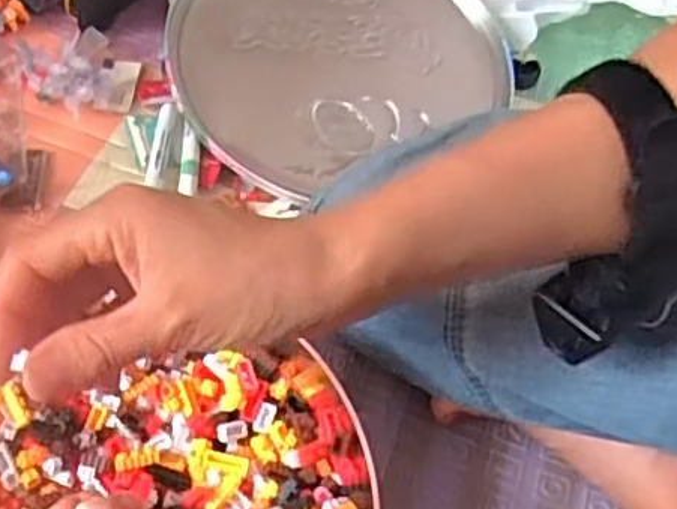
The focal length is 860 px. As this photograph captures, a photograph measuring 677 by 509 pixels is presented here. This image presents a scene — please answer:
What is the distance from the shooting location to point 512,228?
0.989 ft

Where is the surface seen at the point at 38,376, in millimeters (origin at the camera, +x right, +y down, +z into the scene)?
(-94, 38, 258)

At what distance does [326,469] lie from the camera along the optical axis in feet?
1.371

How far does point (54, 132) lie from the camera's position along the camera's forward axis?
568 millimetres

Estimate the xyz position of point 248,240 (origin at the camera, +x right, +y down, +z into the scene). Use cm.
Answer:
(-2.9, -0.4, 27.5)

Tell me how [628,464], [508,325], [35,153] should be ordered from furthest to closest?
[35,153], [628,464], [508,325]

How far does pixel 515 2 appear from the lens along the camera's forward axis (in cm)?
69.8

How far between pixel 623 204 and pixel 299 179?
28.5 centimetres

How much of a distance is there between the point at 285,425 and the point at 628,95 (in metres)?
0.219

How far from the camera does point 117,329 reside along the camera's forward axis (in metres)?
0.264

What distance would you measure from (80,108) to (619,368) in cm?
37.9

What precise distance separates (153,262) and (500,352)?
0.202m

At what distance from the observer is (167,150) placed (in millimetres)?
563

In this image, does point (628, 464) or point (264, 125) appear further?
point (264, 125)

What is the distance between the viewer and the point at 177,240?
10.64 inches

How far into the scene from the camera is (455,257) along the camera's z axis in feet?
0.977

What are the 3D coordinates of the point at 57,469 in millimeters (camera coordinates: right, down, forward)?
(-132, 102, 390)

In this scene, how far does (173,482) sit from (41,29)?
0.392 meters

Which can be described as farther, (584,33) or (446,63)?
(584,33)

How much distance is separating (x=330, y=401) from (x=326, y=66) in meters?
0.290

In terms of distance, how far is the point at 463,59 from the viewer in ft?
2.112

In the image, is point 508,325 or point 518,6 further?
point 518,6

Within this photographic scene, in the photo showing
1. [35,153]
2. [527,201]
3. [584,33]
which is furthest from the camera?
[584,33]
